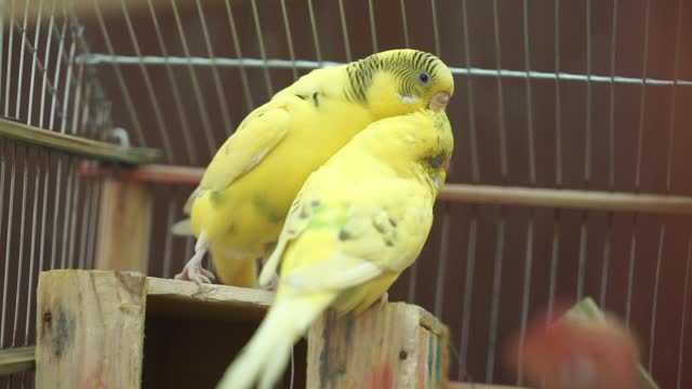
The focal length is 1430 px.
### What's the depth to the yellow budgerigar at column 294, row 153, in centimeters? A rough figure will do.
The yellow budgerigar at column 294, row 153 sits about 50 cm away.

